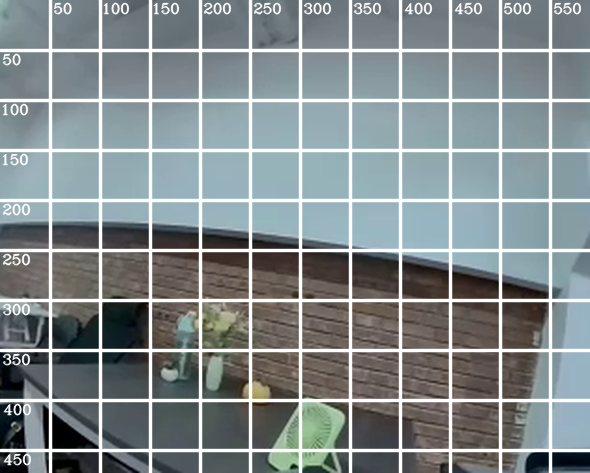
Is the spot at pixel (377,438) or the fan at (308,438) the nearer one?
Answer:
The closer one is the fan at (308,438).
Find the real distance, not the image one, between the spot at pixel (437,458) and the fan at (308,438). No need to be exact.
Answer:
Estimated: 33in.
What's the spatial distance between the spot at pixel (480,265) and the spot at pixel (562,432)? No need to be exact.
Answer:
Roughly 30in in a straight line.
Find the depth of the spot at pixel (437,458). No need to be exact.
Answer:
I'd say 33in.
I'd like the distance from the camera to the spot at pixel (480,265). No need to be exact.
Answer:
Estimated at 38in.
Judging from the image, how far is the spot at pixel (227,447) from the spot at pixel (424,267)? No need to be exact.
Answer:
About 41in.
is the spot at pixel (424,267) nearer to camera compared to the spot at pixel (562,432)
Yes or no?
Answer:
No.
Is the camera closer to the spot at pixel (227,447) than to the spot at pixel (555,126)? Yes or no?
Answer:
Yes.
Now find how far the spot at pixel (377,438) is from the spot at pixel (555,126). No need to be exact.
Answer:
Roughly 67in.
